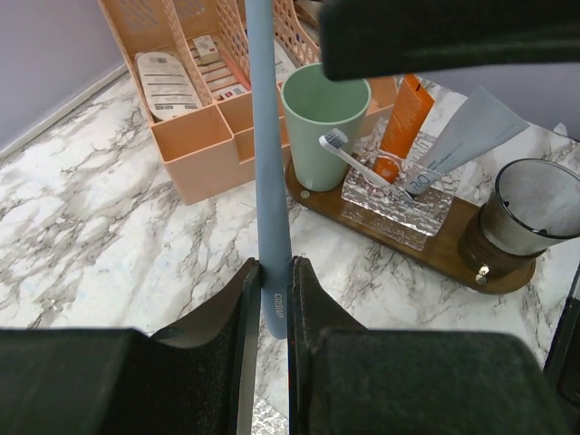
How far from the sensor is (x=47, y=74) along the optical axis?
52.7cm

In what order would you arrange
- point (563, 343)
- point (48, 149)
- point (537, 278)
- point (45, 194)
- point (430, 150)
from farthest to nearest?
point (48, 149) → point (45, 194) → point (537, 278) → point (563, 343) → point (430, 150)

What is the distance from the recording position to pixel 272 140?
0.435ft

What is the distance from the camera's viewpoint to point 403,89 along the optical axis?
32.5 cm

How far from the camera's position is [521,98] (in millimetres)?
547

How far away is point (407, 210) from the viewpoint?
1.110 feet

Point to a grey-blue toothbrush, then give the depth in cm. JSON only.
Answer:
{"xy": [267, 162], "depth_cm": 12.9}

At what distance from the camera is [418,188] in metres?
0.340

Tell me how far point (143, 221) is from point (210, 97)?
177 mm

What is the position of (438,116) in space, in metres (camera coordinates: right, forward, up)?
(0.218, 0.532, 0.159)

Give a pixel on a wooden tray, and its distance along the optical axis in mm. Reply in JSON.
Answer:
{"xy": [445, 255], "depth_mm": 392}

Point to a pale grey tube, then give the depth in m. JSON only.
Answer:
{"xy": [465, 136], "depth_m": 0.301}

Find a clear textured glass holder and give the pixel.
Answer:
(403, 201)

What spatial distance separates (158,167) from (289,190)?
0.639ft

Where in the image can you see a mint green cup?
(324,122)

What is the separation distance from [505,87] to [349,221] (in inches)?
14.37

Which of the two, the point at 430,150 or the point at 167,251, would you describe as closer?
the point at 430,150

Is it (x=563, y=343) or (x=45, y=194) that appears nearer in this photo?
(x=563, y=343)

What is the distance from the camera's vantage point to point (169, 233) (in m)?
0.440

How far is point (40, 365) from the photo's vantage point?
3.1 centimetres

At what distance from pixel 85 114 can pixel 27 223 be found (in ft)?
0.640

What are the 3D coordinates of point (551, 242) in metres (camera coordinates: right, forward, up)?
(0.211, 0.287, -0.016)

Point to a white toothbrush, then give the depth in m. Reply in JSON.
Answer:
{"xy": [338, 149], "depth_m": 0.289}
